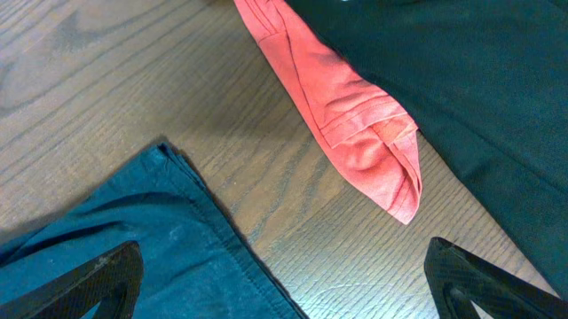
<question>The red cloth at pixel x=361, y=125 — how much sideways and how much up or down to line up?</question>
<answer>58 millimeters right, 5 millimeters up</answer>
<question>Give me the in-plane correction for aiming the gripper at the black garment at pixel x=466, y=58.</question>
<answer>146 millimeters right, 50 millimeters up</answer>
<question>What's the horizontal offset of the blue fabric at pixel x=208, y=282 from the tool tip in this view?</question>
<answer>58 millimeters left</answer>
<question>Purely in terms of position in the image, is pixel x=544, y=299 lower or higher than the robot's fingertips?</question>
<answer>Lower</answer>
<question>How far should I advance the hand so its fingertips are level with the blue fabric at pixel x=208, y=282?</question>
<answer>93 millimeters</answer>
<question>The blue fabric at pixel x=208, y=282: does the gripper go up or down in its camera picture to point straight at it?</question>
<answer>Down</answer>
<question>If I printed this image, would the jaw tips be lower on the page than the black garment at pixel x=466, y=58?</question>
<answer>Yes</answer>
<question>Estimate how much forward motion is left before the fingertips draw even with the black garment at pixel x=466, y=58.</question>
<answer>168 millimeters</answer>
